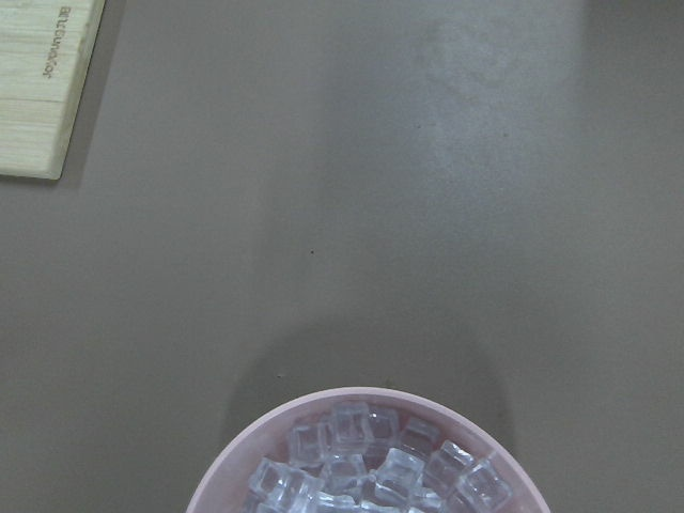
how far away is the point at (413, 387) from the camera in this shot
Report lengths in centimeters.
35.1
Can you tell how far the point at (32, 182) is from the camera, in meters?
0.428
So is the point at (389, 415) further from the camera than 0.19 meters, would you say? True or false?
True
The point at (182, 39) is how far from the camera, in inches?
17.3
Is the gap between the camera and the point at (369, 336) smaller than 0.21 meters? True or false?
False
